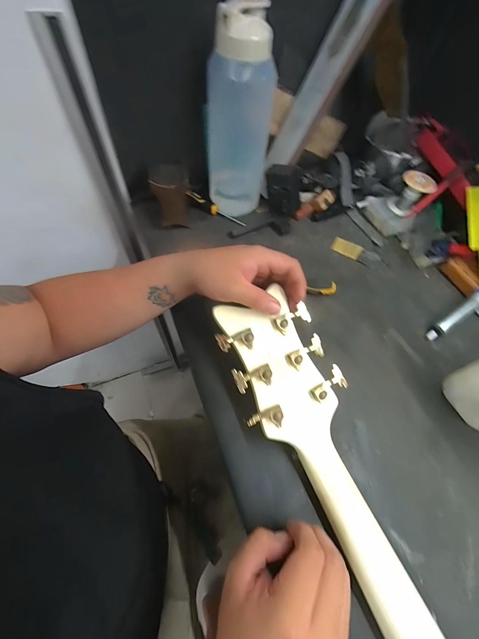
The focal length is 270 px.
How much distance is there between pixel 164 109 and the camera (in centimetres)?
42.2

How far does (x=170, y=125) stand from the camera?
1.511 ft

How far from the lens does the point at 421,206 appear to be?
467mm

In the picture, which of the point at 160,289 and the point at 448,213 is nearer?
the point at 160,289

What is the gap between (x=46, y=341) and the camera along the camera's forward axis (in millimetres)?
313

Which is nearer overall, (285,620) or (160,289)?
(285,620)

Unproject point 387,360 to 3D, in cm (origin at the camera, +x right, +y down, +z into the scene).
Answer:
(21.8, 6.0, 39.0)

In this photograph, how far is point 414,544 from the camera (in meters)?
0.278

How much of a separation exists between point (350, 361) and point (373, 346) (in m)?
0.048

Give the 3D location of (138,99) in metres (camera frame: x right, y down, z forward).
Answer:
(-0.148, -0.321, 0.387)

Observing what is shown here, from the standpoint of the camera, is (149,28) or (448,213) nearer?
(149,28)

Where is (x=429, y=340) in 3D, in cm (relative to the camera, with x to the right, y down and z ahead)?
(28.8, 3.2, 40.2)

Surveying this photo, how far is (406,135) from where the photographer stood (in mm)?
522

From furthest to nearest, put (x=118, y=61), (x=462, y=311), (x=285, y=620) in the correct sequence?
(x=462, y=311)
(x=118, y=61)
(x=285, y=620)

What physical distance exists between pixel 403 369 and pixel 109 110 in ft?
1.918

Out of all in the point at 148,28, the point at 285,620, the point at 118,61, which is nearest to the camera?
the point at 285,620

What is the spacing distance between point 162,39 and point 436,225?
48.7 centimetres

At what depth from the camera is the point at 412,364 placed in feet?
1.275

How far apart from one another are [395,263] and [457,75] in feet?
1.235

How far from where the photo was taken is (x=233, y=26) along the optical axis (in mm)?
310

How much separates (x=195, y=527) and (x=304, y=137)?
0.677 m

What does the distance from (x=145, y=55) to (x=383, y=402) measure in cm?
51.9

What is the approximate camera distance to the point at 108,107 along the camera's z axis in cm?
39.6
